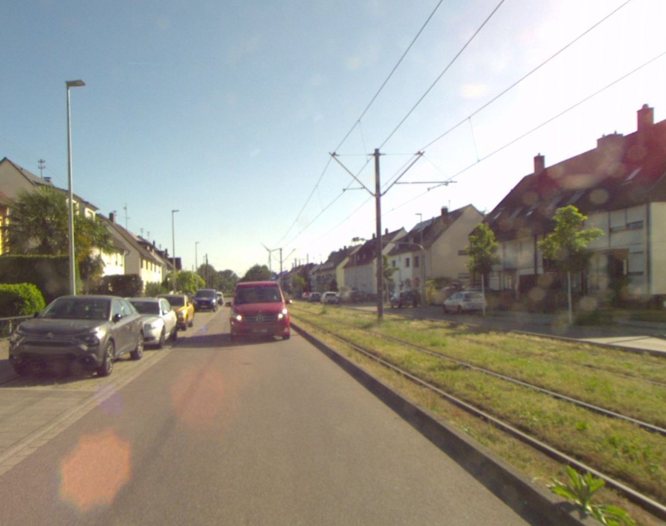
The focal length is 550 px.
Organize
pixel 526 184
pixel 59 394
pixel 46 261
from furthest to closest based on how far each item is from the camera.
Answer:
pixel 526 184
pixel 46 261
pixel 59 394

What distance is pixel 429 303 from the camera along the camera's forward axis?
52.4 metres

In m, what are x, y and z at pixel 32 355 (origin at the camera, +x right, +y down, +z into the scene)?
(-5.27, 1.61, 8.72)

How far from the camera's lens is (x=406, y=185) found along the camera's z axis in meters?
23.0

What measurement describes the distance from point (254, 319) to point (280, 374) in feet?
19.1

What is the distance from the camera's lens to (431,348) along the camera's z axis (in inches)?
593

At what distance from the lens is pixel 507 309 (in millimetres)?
38463

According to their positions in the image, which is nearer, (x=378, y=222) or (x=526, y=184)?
(x=378, y=222)

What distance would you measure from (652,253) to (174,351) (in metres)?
29.1

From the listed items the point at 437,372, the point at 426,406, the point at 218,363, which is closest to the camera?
the point at 426,406

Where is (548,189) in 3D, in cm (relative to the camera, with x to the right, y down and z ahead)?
(1732, -599, 4984)

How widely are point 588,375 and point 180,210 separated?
40.0 meters

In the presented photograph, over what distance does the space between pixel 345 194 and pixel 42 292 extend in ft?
39.4

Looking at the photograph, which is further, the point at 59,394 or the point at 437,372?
the point at 437,372

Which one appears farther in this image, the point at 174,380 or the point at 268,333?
the point at 268,333

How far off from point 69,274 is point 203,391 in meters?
10.9

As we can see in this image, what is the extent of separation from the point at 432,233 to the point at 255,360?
206 feet

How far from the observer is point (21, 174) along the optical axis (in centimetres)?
3549

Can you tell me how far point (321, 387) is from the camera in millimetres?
9477

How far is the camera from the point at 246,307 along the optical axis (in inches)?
679

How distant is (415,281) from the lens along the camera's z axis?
2591 inches

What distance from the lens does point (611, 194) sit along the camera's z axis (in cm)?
3835

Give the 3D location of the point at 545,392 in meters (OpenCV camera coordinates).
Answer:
(3.18, 2.04, 9.07)
